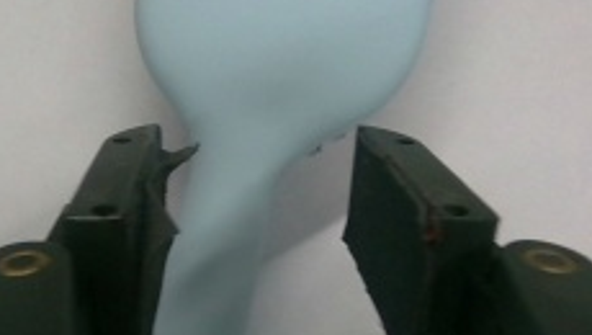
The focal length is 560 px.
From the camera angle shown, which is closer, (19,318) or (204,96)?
(19,318)

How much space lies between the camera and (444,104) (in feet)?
0.556

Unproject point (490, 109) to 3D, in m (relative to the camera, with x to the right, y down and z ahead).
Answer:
(0.055, -0.016, 0.170)

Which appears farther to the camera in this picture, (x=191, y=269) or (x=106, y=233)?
(x=191, y=269)

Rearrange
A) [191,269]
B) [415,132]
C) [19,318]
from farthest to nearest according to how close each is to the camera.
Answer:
1. [415,132]
2. [191,269]
3. [19,318]

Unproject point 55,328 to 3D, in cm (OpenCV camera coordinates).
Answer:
(-2.8, 1.9, 6.1)

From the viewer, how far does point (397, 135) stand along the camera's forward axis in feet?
0.365

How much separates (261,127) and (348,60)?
0.023m

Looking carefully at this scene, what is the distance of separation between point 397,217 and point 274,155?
3.7 centimetres

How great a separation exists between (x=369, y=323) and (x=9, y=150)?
114mm

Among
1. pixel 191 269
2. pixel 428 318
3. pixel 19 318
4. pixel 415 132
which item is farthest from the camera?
pixel 415 132

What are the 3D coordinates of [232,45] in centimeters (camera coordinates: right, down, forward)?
(-1.4, -2.6, 12.0)

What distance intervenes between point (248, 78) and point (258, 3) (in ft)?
0.052

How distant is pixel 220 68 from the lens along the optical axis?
4.74 inches

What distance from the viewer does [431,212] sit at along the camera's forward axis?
3.31 inches

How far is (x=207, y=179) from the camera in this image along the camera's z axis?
118 millimetres

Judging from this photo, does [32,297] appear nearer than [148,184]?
Yes

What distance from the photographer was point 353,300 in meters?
0.149

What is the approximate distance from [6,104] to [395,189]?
0.413ft

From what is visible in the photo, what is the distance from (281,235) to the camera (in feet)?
0.505

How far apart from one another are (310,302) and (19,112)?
10.2 cm

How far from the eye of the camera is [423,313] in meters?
0.084

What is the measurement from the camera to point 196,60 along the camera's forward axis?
0.121 m
